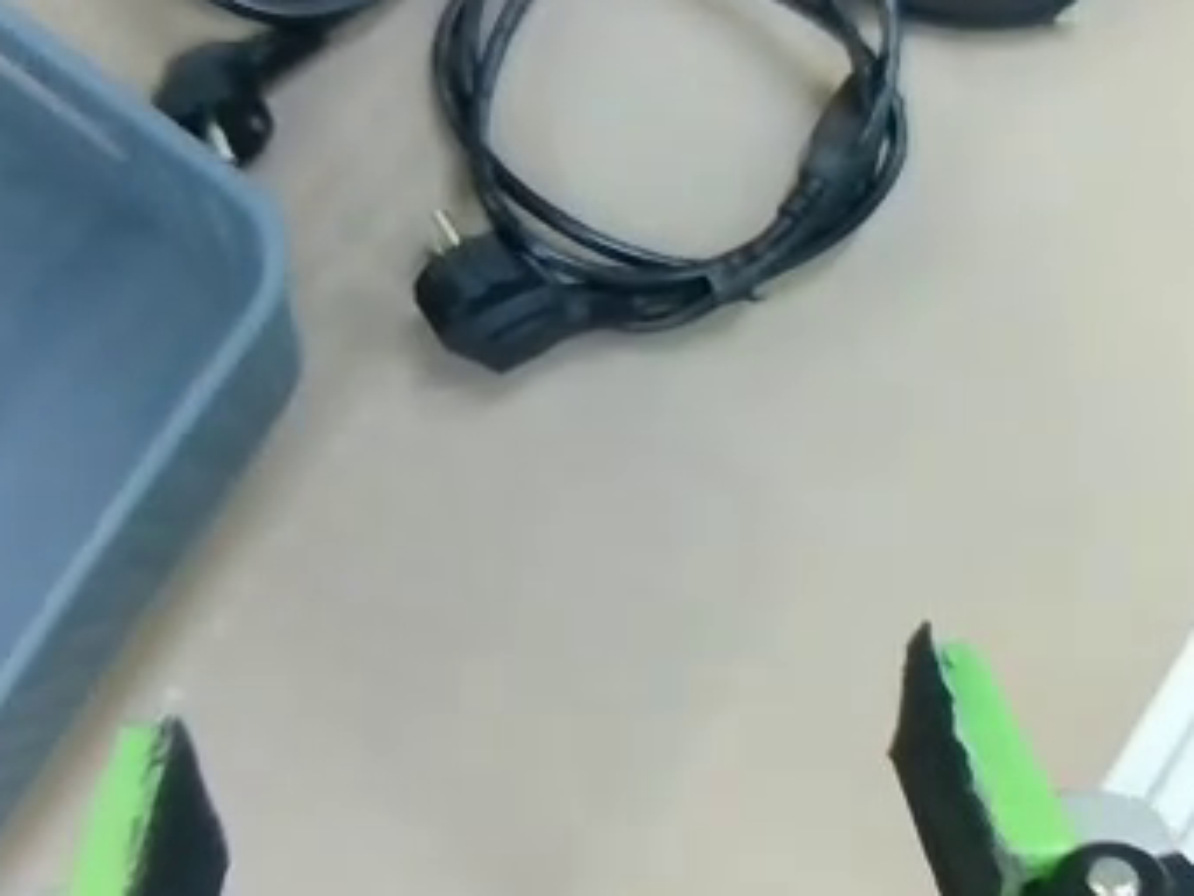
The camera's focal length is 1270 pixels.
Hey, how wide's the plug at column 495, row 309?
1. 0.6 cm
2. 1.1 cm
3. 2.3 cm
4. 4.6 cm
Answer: 4
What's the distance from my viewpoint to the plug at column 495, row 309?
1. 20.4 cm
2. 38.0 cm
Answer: 2
